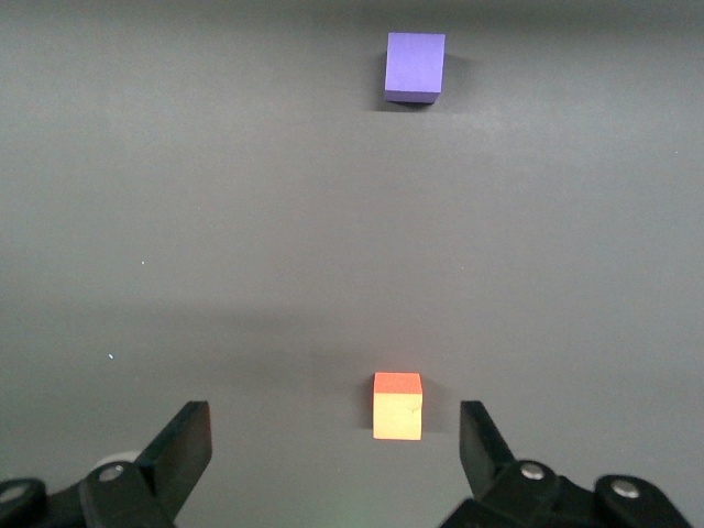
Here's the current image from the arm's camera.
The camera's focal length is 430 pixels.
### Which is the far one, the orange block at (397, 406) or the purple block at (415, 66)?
The orange block.

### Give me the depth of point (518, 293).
About 54.7 centimetres.

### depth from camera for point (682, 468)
About 57.0 centimetres.

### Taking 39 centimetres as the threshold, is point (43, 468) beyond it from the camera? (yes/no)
Yes.

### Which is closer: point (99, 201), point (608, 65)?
Point (608, 65).

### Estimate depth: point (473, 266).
About 54.6 centimetres.

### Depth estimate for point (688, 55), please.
About 48.5 centimetres.

